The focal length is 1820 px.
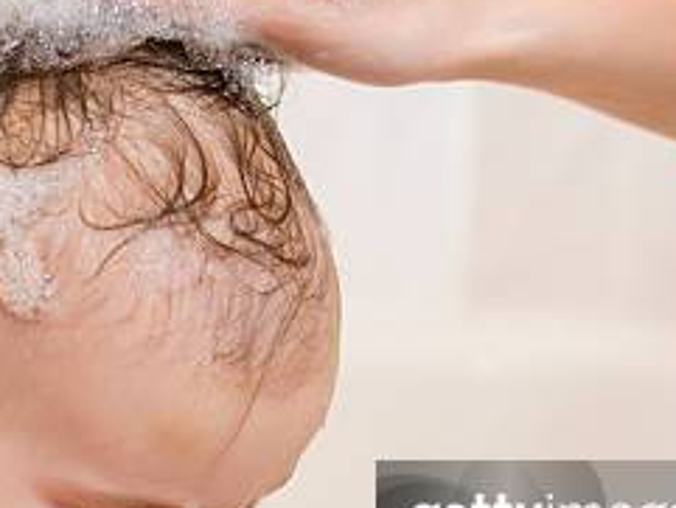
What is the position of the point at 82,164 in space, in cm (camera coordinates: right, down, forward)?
(-10, -4, 71)

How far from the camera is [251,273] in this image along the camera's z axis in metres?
0.73

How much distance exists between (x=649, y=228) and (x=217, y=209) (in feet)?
1.89

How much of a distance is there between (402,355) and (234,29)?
37 centimetres

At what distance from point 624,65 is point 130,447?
29 centimetres

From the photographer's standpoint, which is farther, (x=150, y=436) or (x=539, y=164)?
(x=539, y=164)

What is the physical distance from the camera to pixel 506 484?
861mm

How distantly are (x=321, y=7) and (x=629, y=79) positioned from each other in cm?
17

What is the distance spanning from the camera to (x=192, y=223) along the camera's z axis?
2.35ft

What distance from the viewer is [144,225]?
0.71m

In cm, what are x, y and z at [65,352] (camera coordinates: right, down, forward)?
(-11, 4, 71)

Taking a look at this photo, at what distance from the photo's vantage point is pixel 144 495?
2.38ft

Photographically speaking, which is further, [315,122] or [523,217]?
[523,217]

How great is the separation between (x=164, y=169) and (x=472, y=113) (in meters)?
0.59

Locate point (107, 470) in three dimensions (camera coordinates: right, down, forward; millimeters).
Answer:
(-91, 86, 720)

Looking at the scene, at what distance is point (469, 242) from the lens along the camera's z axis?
1.29 metres

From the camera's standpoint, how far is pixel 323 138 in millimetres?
1004

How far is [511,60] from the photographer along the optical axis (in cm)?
82

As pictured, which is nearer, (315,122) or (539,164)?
(315,122)

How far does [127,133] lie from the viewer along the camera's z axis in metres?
0.72

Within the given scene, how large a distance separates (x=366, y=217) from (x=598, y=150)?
0.21 meters

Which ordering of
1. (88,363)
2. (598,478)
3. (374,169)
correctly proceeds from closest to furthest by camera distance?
(88,363) < (598,478) < (374,169)

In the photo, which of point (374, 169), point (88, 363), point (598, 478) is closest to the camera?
point (88, 363)
